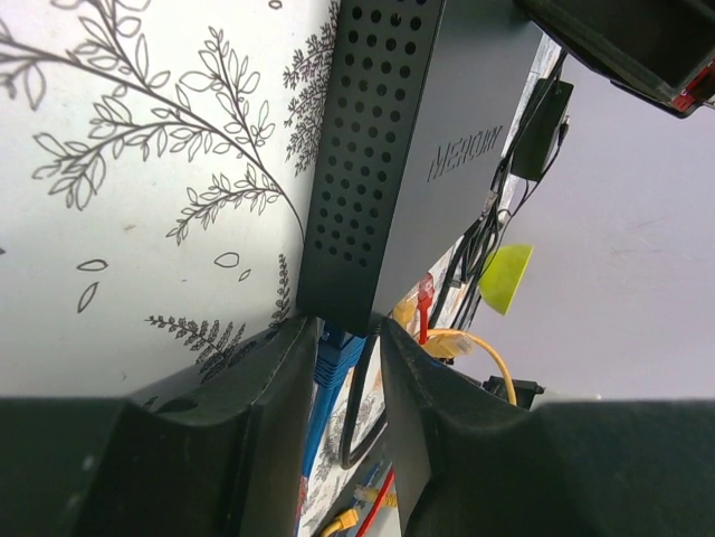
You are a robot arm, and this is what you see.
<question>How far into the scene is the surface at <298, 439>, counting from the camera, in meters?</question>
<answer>0.107 m</answer>
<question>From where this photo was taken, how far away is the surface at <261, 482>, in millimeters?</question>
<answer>64 mm</answer>
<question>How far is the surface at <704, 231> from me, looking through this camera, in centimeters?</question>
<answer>61.8 cm</answer>
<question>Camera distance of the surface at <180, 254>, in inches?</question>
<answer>3.4 in</answer>
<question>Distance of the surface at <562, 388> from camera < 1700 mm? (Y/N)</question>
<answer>Y</answer>
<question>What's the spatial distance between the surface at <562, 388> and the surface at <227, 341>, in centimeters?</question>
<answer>80.1 cm</answer>
